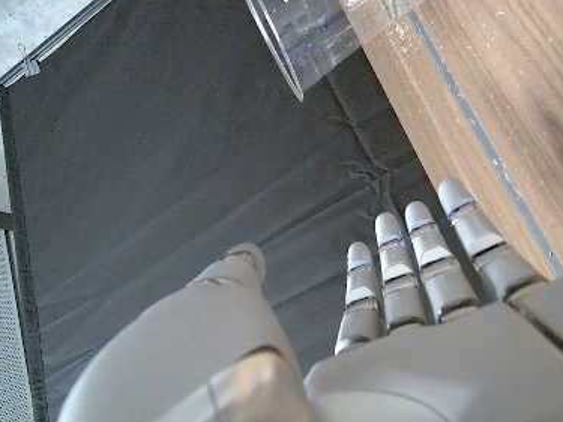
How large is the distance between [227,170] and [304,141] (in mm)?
163

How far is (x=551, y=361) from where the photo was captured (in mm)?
46

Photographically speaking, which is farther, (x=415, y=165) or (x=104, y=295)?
(x=104, y=295)

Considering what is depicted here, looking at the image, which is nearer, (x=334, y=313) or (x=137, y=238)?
(x=334, y=313)

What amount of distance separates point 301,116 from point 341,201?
0.18 metres

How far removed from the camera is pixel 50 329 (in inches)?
30.77

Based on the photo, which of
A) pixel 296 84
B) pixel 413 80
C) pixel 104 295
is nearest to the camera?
pixel 296 84

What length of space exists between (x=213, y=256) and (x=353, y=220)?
27.3 cm

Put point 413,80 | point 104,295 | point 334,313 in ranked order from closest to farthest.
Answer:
point 413,80 → point 334,313 → point 104,295

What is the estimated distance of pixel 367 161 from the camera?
580 mm

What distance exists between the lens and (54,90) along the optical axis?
3.328ft

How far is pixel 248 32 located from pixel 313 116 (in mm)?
257

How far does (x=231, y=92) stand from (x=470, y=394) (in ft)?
2.48

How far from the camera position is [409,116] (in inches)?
19.55

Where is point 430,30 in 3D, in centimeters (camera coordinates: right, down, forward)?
(13.2, -14.5, 28.8)

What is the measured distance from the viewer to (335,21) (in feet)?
0.67

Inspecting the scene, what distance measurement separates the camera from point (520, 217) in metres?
0.25

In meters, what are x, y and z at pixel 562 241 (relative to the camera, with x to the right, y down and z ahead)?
(0.194, 0.018, 0.198)

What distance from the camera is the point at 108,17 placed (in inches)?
39.41

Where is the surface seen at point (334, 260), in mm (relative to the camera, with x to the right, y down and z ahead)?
(93, 78, 560)

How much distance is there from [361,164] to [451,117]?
26.6 centimetres

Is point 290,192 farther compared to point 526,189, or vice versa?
point 290,192

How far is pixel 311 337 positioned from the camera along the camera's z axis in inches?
21.33
